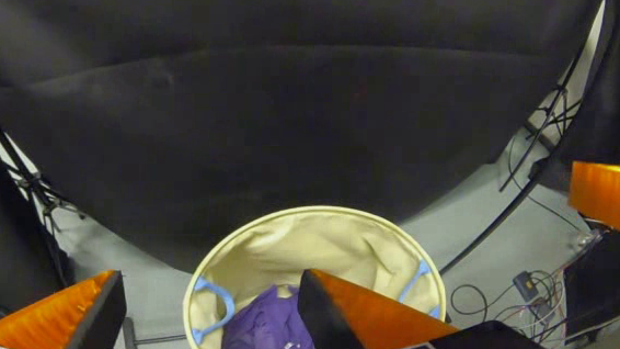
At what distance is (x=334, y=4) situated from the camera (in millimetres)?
460

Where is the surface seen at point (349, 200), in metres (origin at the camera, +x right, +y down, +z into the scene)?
(0.101, 0.073, 0.868)

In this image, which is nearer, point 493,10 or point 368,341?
point 368,341

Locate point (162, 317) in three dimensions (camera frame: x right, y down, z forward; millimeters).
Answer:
(-366, 461, 827)

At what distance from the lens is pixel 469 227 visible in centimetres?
109.2

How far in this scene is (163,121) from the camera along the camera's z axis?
524mm

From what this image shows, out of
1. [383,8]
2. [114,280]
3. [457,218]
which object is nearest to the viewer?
[114,280]

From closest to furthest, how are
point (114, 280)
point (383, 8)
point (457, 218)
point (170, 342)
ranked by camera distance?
point (114, 280) → point (383, 8) → point (170, 342) → point (457, 218)

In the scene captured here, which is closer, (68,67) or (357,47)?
(68,67)

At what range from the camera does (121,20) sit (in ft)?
1.239

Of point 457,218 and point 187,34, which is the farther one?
point 457,218

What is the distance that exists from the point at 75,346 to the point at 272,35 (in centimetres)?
49.4

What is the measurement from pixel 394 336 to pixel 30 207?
0.759m

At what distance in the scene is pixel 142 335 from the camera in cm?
78.6

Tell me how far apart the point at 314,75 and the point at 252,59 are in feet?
0.358

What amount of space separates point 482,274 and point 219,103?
3.352 ft

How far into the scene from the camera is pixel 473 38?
563 millimetres

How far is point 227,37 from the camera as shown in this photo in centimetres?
45.4

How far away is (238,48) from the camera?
0.472m

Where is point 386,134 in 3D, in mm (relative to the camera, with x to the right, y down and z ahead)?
(158, -87, 704)

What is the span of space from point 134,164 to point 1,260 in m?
0.341

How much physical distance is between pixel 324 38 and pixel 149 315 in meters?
0.875

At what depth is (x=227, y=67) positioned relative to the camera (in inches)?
19.27
